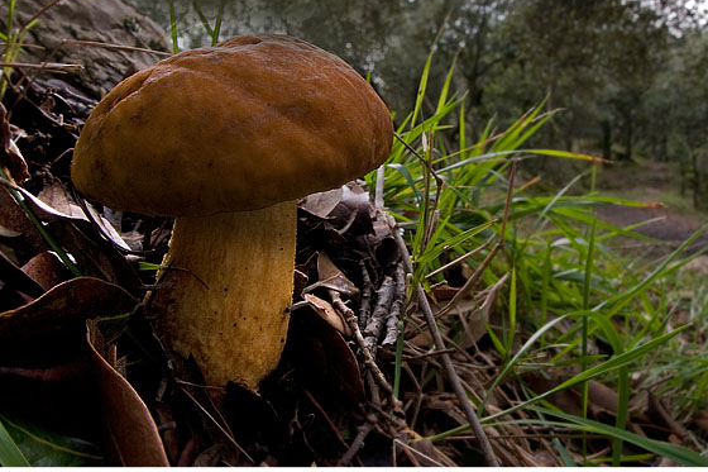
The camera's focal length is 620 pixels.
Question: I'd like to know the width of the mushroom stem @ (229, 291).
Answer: 5.1 centimetres

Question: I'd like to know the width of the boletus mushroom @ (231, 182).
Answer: 11.2 centimetres

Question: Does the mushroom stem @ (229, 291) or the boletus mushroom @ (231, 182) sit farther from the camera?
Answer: the mushroom stem

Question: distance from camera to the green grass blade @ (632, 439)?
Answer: 26.1 centimetres

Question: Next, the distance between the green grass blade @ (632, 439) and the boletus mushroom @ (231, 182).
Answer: 19.4 centimetres

